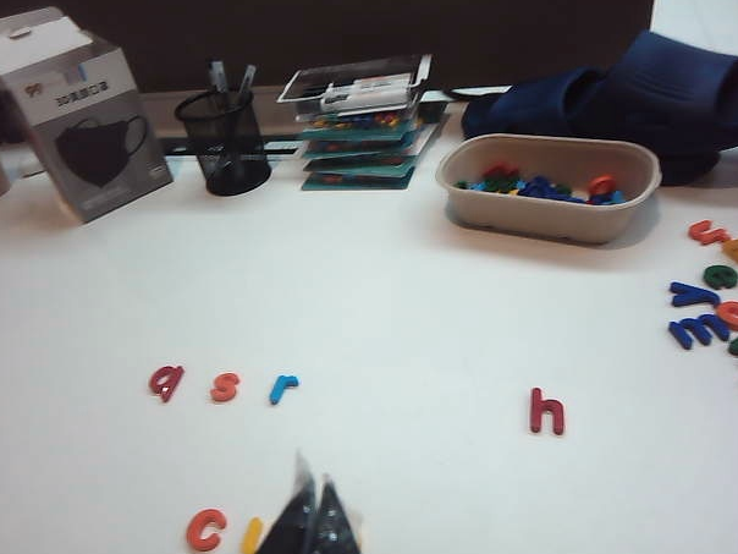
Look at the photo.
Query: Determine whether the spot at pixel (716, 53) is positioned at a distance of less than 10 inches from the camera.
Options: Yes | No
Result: No
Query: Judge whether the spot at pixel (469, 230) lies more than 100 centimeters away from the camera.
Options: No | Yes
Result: No
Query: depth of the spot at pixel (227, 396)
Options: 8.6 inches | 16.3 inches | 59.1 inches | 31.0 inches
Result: 16.3 inches
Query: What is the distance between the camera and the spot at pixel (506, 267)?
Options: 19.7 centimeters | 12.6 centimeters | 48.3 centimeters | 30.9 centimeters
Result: 48.3 centimeters
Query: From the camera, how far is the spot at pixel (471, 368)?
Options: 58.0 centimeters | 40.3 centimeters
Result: 40.3 centimeters
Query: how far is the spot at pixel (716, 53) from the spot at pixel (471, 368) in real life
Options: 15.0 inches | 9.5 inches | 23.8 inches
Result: 15.0 inches
